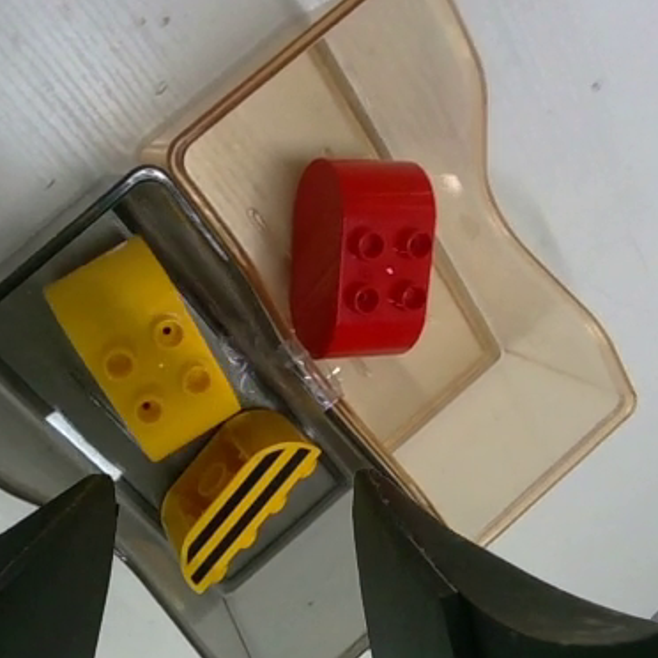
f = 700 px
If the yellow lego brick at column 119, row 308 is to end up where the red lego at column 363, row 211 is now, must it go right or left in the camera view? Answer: Right.
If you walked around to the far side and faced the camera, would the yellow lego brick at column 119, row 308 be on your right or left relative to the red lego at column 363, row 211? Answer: Right.
